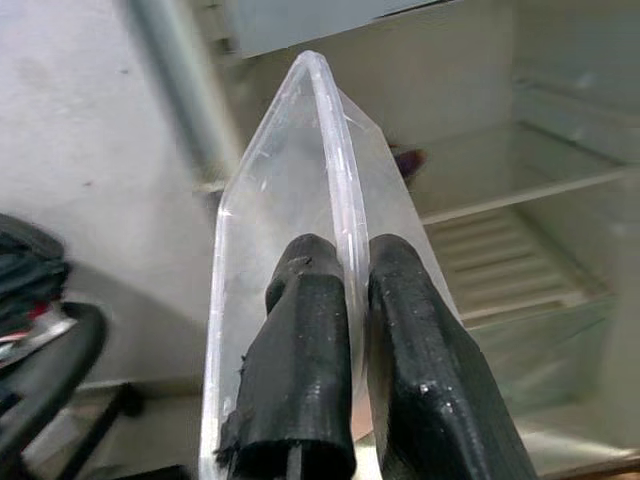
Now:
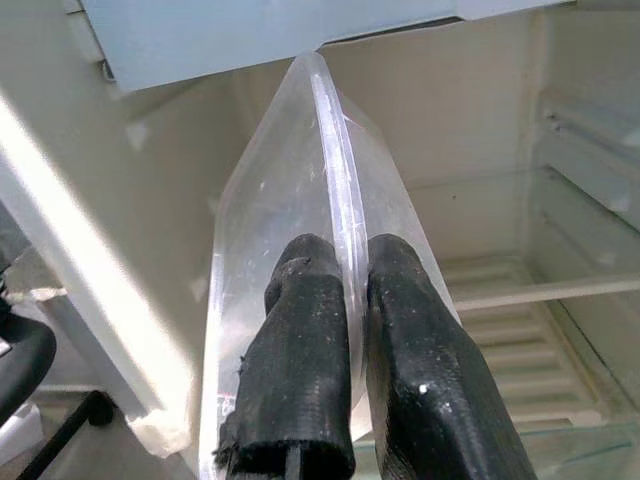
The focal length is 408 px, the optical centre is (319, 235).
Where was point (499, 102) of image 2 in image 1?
[479, 74]
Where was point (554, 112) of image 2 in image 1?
[522, 77]
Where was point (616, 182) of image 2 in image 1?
[573, 118]
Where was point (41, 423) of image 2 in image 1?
[74, 422]
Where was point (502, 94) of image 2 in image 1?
[480, 68]
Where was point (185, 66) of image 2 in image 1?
[288, 39]
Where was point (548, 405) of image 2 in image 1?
[543, 294]
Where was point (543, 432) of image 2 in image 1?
[541, 315]
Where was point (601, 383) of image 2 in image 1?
[579, 275]
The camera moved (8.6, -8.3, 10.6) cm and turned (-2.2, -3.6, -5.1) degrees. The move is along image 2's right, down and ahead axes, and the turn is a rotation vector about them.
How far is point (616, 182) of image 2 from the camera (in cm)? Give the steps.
In image 1: (573, 118)
Lens distortion: small
Without the rotation = (573, 118) rotated by (2.2, 3.6, 5.1) degrees = (624, 121)
Disparity in y = 121 - 182 = -61 px
Pixels from centre = 121 - 235 = -114 px
Depth = (focal length * move down - pixels from centre * move ahead) / disparity = (408 * (-8.3) - (-114) * 10.6) / (-61) = (-3386.4 - (-1208.4)) / (-61) = -2178 / (-61) = 35.7 cm
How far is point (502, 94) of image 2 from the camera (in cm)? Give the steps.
In image 1: (480, 68)
Lens distortion: small
Without the rotation = (480, 68) rotated by (2.2, 3.6, 5.1) degrees = (529, 61)
Disparity in y = 61 - 94 = -33 px
Pixels from centre = 61 - 235 = -174 px
Depth = (focal length * move down - pixels from centre * move ahead) / disparity = (408 * (-8.3) - (-174) * 10.6) / (-33) = (-3386.4 - (-1844.4)) / (-33) = -1542 / (-33) = 46.7 cm
